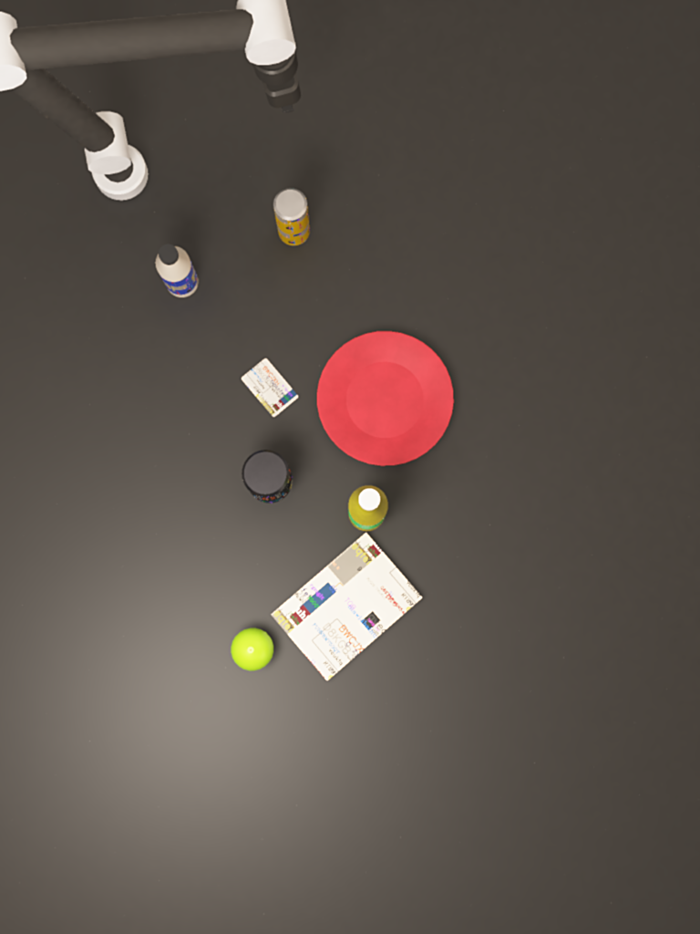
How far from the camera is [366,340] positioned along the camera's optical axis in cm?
189.6

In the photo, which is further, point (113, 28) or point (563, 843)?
point (563, 843)

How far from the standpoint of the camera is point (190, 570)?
1866 millimetres

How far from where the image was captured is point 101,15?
198.5cm

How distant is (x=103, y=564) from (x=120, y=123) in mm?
704

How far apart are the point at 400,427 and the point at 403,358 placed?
116 mm

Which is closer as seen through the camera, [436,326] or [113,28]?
[113,28]

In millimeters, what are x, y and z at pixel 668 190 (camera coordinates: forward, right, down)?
(1948, 542, -471)

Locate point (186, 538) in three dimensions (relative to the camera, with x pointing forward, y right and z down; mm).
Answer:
(1872, -268, 117)

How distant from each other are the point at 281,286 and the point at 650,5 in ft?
2.663

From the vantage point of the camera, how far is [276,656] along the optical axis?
1.849 metres

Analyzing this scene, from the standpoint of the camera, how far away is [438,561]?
1868 millimetres

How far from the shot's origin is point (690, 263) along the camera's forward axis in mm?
1932

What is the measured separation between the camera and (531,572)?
1.867 m

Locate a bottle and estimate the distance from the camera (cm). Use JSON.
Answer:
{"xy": [367, 508], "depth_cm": 164.7}

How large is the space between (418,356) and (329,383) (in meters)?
0.155

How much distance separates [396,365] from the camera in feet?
6.250

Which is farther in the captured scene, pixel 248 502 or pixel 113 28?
pixel 248 502
